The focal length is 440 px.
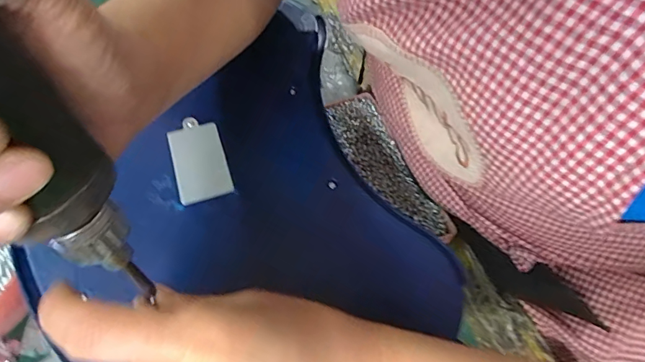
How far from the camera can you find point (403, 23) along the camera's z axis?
22.2 cm

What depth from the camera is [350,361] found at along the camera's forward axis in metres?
0.17

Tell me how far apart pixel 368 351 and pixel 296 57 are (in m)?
0.26

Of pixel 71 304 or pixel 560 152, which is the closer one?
pixel 71 304

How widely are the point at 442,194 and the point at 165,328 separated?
233 millimetres

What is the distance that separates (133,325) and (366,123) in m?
0.29

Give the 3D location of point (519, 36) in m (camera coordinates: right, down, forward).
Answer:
(0.076, -0.056, 0.170)

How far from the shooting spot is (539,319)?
0.31 metres

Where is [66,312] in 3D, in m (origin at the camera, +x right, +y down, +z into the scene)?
(-0.082, 0.042, 0.141)

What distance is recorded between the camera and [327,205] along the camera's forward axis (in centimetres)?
28.0

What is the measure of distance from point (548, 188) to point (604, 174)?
0.03m

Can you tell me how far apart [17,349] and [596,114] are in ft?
1.19

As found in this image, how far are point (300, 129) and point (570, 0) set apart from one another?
7.42 inches

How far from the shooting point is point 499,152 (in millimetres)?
206

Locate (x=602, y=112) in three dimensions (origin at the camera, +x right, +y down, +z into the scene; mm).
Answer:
(101, -25, 158)

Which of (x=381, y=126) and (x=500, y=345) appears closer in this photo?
(x=500, y=345)

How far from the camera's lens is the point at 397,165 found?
14.74 inches

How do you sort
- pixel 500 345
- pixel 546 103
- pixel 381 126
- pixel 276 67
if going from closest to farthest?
1. pixel 546 103
2. pixel 500 345
3. pixel 276 67
4. pixel 381 126

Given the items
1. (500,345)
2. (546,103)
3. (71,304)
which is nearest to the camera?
(71,304)

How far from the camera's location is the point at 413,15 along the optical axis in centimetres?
21.4

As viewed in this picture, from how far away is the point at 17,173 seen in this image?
0.391 feet

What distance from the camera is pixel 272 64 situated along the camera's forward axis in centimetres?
35.1

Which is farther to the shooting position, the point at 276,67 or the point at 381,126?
the point at 381,126
